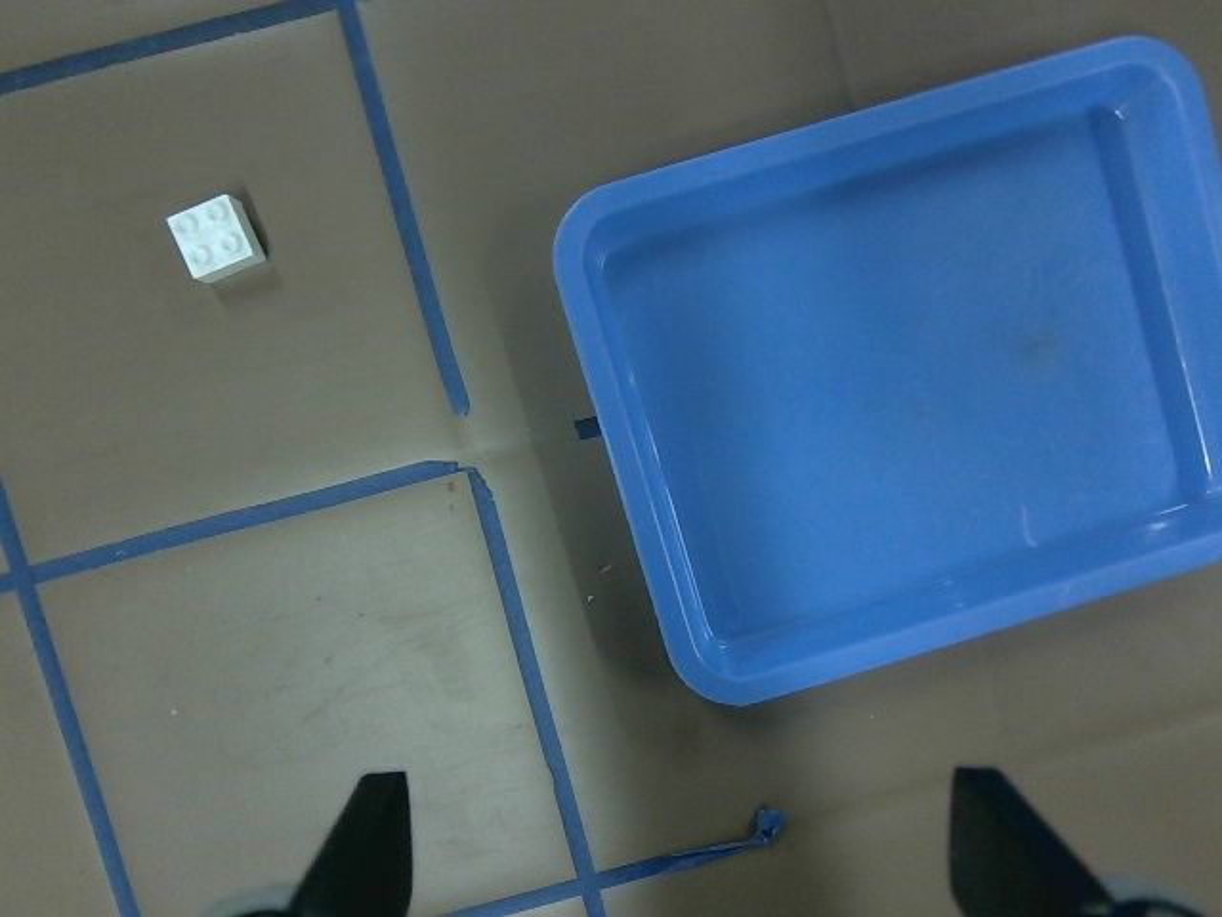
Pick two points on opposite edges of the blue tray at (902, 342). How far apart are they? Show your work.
True span ≈ 25.7 cm
Edge pixels: (857, 113), (1009, 626)
Apparent span = √((1009 − 857)² + (626 − 113)²) = 535 px
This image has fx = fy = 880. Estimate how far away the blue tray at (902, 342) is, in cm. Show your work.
Distance = focal length × true span / apparent span = 880 × 25.7 / 535 = 42.3 cm
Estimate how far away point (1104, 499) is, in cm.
46.5
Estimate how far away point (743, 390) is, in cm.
45.0
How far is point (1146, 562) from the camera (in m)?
0.444
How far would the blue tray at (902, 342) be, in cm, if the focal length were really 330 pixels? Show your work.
Distance = focal length × true span / apparent span = 330 × 25.7 / 535 = 15.9 cm
